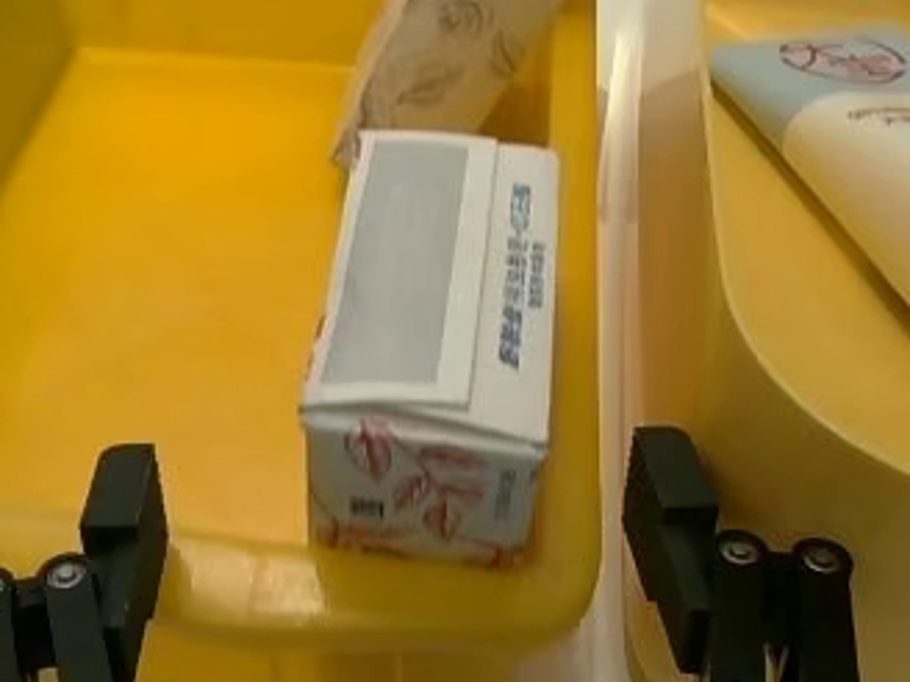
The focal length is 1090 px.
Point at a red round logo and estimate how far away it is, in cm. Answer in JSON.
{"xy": [847, 59], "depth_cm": 32.6}
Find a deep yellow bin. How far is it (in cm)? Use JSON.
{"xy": [34, 239], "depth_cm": 30.3}
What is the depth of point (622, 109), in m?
0.341
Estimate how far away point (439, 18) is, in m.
0.262
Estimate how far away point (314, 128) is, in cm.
33.5
